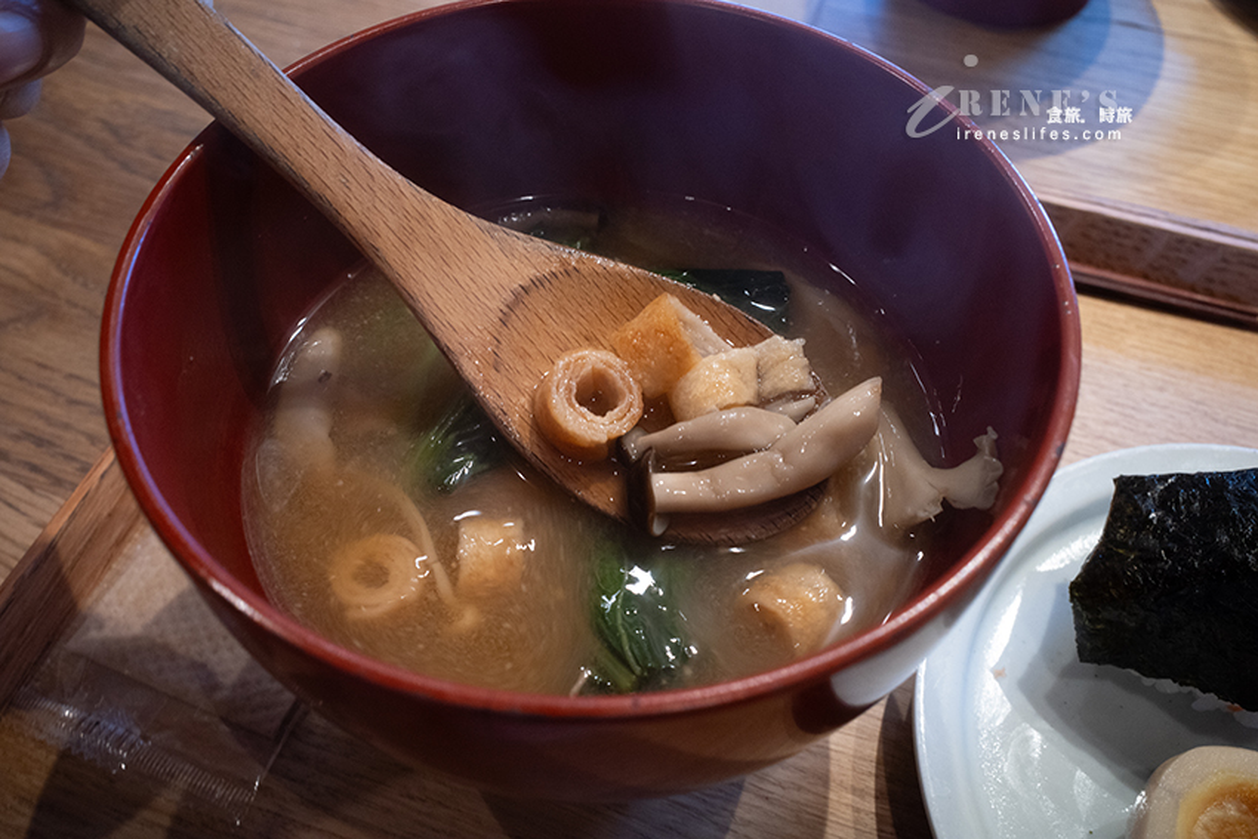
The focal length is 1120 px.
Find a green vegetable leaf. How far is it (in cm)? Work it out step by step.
Pixel: (637, 619)
Edges: (617, 540), (647, 688)
Span in the image = √((647 - 617)² + (688 - 540)²) = 151 px
Physical span ≈ 1.9 cm
Depth = focal length · physical span / span in the image = 1120 · 1.9 / 151 = 14.1 cm
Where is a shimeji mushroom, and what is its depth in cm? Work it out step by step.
Pixel: (767, 463)
Edges: (643, 514), (876, 416)
Span in the image = √((876 - 643)² + (514 - 416)²) = 253 px
Physical span ≈ 3.3 cm
Depth = focal length · physical span / span in the image = 1120 · 3.3 / 253 = 14.6 cm
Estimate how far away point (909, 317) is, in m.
0.167
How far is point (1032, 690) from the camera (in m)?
0.149
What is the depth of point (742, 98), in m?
0.167
